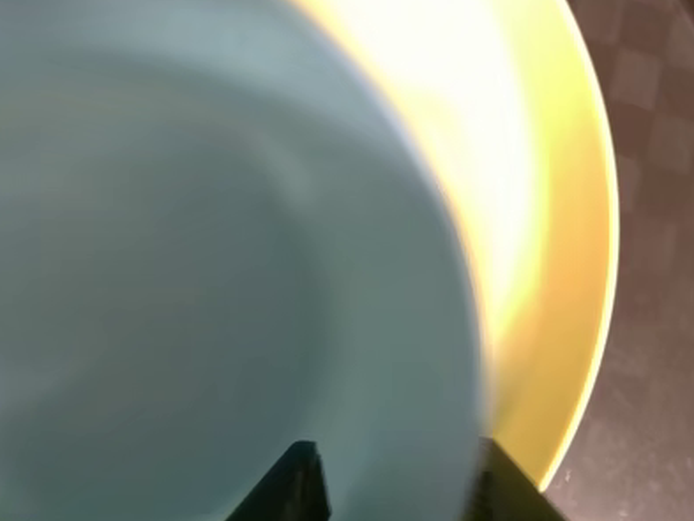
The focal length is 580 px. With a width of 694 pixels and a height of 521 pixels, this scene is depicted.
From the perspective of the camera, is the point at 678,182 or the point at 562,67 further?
the point at 678,182

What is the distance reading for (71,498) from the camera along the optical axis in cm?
11.5

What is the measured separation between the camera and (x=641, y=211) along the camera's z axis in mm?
132

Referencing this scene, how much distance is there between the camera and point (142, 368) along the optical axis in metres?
0.118

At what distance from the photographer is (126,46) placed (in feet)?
0.377

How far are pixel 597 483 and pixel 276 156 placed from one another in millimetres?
105

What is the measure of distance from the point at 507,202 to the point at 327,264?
39mm

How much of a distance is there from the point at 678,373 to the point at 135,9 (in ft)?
0.473

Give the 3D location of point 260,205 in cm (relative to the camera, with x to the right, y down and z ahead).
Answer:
(-1.8, -1.1, 12.0)

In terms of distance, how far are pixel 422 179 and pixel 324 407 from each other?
52 mm

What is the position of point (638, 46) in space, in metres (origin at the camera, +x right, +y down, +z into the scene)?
(0.070, -0.051, 0.133)

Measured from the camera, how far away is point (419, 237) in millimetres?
119

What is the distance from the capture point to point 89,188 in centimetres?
11.6

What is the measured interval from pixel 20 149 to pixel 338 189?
0.062m

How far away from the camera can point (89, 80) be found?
11.6cm

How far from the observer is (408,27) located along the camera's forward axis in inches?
4.60

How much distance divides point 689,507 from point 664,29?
11.6 cm

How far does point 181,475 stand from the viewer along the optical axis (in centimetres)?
11.7

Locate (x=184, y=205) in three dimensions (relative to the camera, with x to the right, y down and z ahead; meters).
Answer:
(-0.033, -0.011, 0.119)
